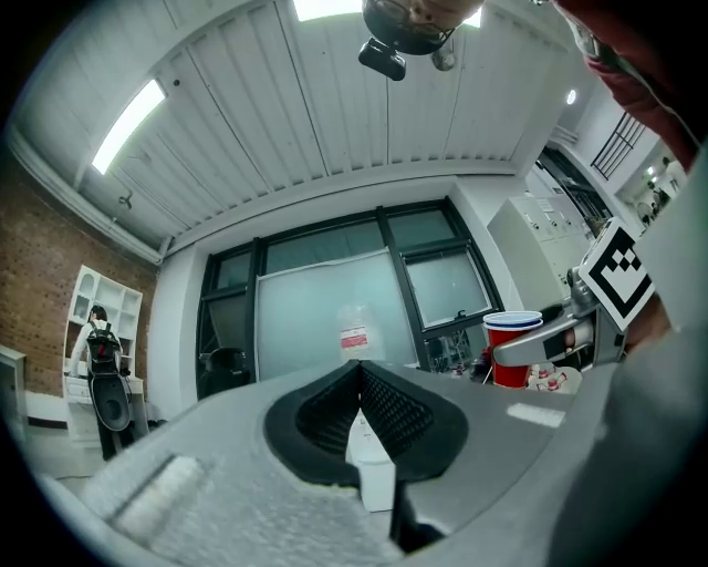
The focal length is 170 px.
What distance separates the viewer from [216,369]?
74.2 cm

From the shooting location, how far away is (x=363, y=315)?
919mm

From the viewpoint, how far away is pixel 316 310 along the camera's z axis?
161.8 cm

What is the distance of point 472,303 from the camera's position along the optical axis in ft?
4.784

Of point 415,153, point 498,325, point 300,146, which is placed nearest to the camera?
point 498,325

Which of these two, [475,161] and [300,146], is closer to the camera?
[300,146]

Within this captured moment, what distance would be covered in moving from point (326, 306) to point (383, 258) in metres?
0.767

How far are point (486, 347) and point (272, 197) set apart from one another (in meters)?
2.995

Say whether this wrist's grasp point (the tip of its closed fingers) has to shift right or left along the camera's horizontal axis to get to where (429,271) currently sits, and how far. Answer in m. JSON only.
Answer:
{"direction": "right", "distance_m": 0.736}

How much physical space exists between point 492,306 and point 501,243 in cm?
61.7

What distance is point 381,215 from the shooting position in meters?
1.855

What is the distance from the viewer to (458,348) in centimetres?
157.3

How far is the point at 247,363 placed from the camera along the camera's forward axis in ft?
4.569

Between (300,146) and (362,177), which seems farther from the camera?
(362,177)

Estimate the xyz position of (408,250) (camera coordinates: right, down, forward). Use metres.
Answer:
(0.526, -0.299, 1.644)

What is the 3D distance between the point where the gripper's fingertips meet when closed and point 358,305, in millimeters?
831

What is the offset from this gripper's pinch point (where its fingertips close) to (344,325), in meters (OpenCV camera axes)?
(-0.079, 0.201, 0.812)

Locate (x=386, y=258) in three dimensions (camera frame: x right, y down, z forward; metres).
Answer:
(0.313, -0.229, 1.741)

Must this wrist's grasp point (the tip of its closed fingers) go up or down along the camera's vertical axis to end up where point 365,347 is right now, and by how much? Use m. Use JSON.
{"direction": "down", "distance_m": 0.309}

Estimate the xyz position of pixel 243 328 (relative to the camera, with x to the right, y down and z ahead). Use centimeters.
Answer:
(-129.2, 55.2, 165.1)

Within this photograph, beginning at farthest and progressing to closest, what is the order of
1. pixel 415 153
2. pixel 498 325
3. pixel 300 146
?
pixel 415 153 → pixel 300 146 → pixel 498 325

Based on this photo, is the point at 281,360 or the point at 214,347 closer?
the point at 281,360

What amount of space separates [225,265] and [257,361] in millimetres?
1517

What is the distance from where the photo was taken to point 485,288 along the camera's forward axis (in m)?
1.465

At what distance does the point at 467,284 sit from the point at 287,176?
225.2 cm

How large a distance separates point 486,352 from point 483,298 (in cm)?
58.6

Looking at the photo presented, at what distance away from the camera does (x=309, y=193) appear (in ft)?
5.554
